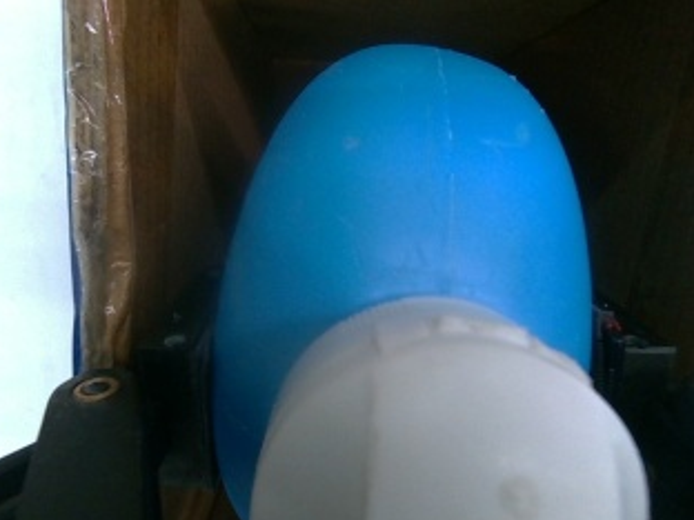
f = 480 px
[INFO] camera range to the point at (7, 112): 21.8 centimetres
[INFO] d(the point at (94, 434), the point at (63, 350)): 21.3 centimetres
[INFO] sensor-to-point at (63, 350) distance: 23.9 centimetres
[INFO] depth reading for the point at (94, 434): 5.9 centimetres
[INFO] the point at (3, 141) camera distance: 22.0 centimetres
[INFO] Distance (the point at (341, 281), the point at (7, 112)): 22.8 centimetres
